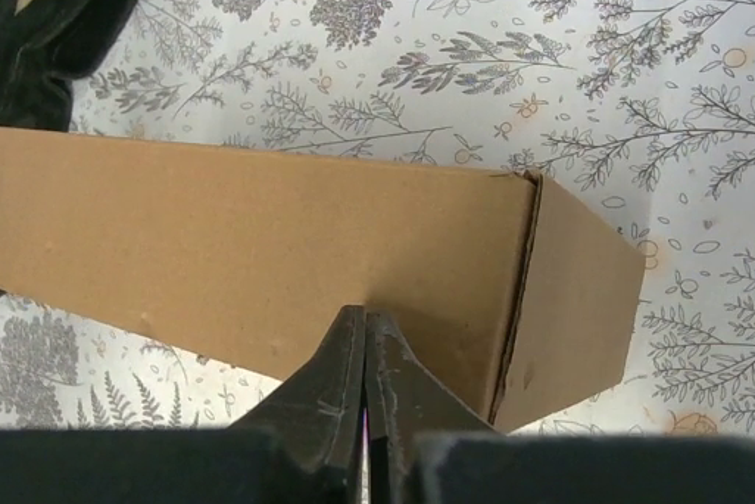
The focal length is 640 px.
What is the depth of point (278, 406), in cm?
8.8
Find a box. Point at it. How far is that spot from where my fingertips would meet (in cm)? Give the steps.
Where the fingertips would meet: at (367, 323), depth ≈ 14.9 cm
Box: at (206, 245), depth ≈ 18.2 cm
Ahead = object depth - fingertip depth = 18.2 - 14.9 = 3.3 cm
Right of the fingertips ≈ -4.6 cm
Down from the fingertips ≈ -1.8 cm
Straight-line distance = sqrt(ahead^2 + right^2 + down^2) = sqrt(3.3^2 + (-4.6)^2 + (-1.8)^2) = 5.9 cm
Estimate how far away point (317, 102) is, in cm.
40.0
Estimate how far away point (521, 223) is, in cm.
13.8
